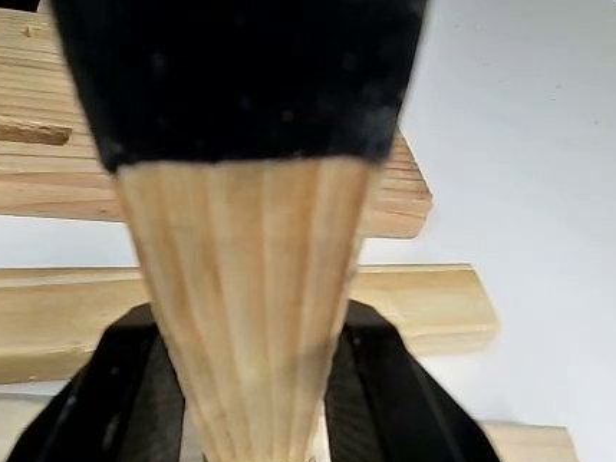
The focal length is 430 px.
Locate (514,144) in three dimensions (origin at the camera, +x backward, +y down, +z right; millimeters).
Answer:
(-316, -57, 138)

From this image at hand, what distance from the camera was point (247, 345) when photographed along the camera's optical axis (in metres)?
0.062

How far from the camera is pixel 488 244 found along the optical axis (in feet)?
0.778

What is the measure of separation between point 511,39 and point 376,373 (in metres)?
0.464

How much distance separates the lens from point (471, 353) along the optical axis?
0.184 metres

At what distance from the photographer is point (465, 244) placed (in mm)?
233

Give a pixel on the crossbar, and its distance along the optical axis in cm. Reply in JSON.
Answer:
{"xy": [252, 195], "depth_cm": 5.0}

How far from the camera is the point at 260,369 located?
6.6cm

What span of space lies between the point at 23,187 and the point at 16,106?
0.043 metres

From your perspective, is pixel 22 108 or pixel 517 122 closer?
pixel 22 108

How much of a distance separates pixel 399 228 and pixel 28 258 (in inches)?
6.48

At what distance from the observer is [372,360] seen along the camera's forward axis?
6.5 centimetres

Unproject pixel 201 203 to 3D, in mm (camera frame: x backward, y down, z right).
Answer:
(-50, -3, -12)

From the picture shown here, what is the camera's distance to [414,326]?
0.537ft

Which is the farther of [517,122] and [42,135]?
[517,122]

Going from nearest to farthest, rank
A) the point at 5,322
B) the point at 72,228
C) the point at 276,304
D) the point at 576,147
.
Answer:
the point at 276,304
the point at 5,322
the point at 72,228
the point at 576,147

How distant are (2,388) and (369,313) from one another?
0.407ft

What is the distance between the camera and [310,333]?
0.204 ft
